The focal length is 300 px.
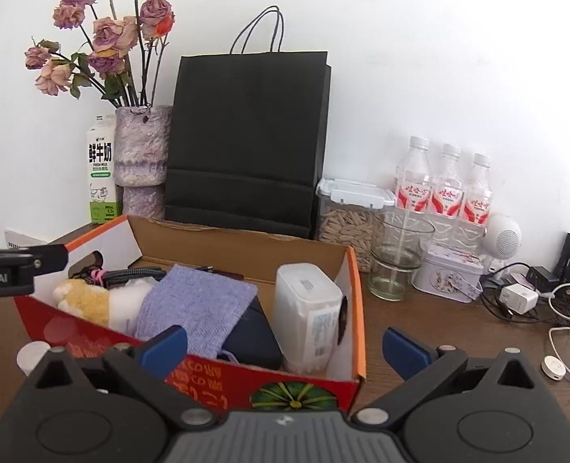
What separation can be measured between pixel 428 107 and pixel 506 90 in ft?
0.580

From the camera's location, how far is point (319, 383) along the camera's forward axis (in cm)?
16.3

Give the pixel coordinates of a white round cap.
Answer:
[31, 355]

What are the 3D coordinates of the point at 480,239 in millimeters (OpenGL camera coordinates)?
(349, -8, -455)

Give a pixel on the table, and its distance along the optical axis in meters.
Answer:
(426, 329), 0.331 meters

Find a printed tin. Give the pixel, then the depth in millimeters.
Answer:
[449, 273], 399 millimeters

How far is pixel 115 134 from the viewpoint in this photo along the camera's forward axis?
0.480 metres

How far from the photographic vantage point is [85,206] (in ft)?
2.270

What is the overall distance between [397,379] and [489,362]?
21.2 centimetres

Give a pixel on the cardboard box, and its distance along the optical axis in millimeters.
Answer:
(245, 256), 398 millimeters

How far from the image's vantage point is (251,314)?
0.266 m

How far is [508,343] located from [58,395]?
44.8 centimetres

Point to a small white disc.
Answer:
(554,368)

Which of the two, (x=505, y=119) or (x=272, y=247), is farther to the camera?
(x=505, y=119)

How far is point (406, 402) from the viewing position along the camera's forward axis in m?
0.057

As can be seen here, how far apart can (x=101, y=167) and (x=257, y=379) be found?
1.828ft

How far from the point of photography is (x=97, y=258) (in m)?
0.334

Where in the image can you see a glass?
(396, 260)

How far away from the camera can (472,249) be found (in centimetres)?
46.0

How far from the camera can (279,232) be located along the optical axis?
0.464m

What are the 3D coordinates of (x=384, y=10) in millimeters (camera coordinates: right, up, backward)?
(178, 409, -416)

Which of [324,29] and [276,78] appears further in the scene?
[324,29]

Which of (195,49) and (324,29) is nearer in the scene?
(324,29)
